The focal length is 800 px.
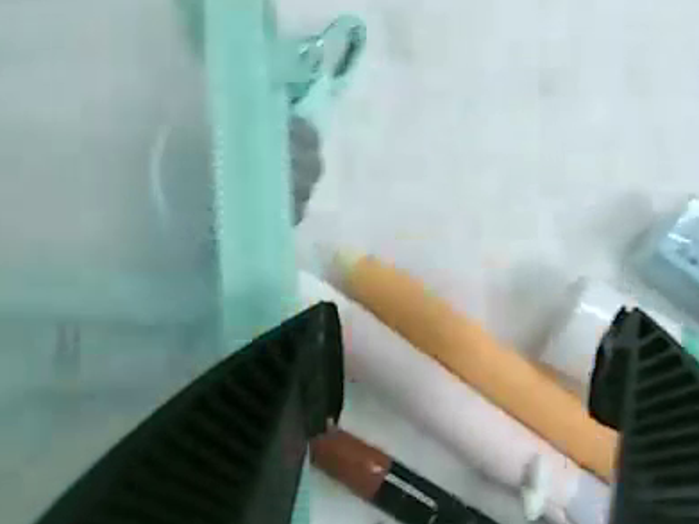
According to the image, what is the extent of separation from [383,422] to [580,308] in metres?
0.052

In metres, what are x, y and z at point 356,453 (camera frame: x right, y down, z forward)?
(0.002, 0.041, 0.175)

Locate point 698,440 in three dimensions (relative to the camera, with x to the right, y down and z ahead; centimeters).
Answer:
(4.3, 2.2, 9.8)

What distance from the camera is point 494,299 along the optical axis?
0.188 meters

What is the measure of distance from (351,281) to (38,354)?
2.96 inches

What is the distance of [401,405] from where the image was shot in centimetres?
18.3

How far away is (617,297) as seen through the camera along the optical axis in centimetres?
18.5

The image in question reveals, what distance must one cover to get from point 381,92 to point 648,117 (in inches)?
2.69

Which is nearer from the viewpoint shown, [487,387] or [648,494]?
[648,494]

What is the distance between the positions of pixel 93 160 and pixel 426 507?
0.119 meters

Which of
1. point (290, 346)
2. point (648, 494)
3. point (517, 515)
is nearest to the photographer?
point (648, 494)

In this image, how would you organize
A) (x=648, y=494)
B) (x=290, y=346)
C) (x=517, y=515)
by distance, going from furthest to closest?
(x=517, y=515)
(x=290, y=346)
(x=648, y=494)

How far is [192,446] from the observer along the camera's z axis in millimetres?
105

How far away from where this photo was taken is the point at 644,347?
11.7cm

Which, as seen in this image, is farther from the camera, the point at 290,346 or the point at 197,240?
the point at 197,240

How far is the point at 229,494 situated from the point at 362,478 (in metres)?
0.079

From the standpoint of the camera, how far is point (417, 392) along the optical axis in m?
0.183

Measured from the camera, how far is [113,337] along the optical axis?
7.75 inches

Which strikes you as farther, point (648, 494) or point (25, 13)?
point (25, 13)

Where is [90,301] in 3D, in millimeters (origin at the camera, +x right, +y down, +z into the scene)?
(-62, 9, 200)

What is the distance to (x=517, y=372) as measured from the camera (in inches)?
7.13

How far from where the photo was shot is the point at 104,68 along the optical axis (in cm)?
21.8
